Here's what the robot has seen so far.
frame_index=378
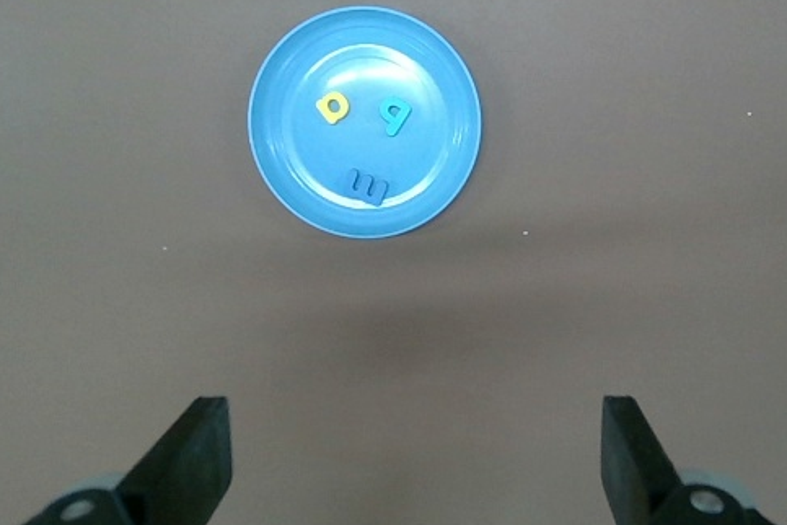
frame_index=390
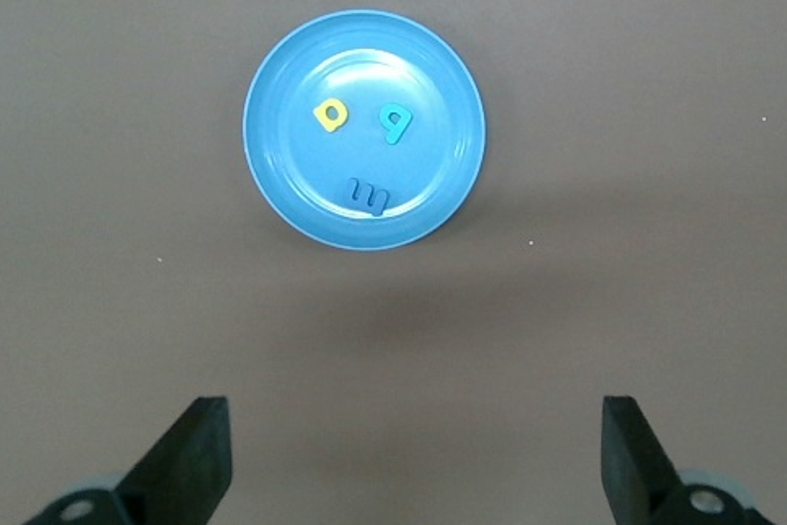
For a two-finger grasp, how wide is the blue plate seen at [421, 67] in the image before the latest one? 19.8 cm
